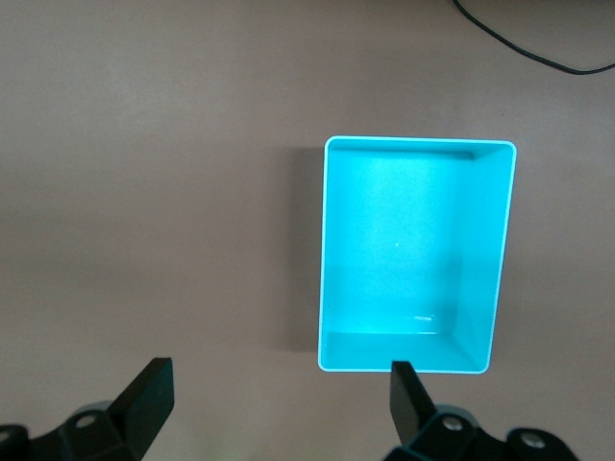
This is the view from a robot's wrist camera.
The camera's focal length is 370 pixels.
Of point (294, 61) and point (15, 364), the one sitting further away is point (15, 364).
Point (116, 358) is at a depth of 614 millimetres.
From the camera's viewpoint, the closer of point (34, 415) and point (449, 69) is point (449, 69).
